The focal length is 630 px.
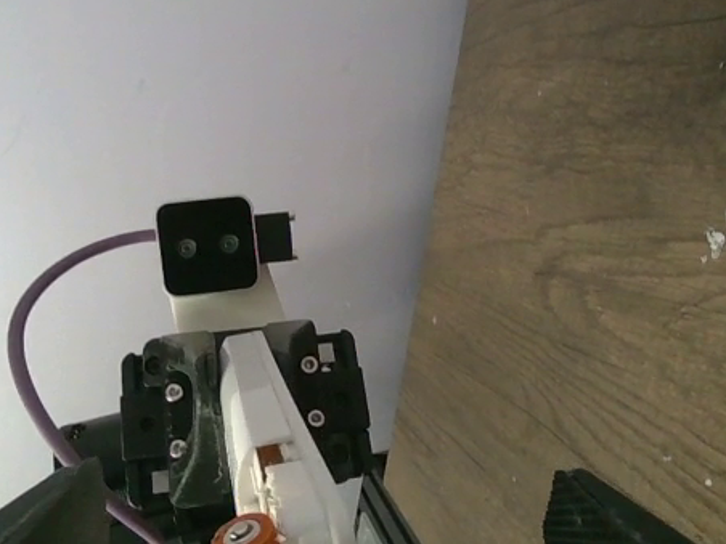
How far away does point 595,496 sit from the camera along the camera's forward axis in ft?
0.264

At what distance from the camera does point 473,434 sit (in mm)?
520

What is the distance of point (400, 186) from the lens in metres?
0.698

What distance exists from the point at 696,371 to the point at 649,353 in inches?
1.28

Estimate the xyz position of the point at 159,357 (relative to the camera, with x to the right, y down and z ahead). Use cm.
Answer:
(-8.0, 3.3, 24.2)

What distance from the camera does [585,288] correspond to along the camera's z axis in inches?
15.98

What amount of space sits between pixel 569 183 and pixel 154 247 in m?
0.408

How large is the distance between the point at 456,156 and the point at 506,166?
0.097 metres

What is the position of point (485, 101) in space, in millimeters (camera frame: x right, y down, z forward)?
(107, -149, 557)

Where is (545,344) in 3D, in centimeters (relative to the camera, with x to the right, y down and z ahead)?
(12.6, 5.0, 44.0)

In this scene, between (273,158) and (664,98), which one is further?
(273,158)

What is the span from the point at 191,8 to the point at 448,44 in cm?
27.0

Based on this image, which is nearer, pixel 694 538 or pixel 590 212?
pixel 694 538

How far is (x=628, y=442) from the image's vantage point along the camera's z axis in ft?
1.168

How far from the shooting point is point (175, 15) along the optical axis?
0.596 m

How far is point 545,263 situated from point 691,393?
0.151 m

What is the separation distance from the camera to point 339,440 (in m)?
0.246

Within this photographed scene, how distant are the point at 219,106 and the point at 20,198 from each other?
0.214 meters

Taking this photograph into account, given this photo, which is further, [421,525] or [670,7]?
[421,525]

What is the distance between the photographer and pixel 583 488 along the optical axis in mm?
83

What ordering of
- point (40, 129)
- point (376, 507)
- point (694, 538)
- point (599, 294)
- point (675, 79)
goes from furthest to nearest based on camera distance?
point (376, 507) → point (40, 129) → point (599, 294) → point (675, 79) → point (694, 538)

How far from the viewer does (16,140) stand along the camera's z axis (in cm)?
57.8

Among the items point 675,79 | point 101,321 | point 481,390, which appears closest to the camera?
point 675,79
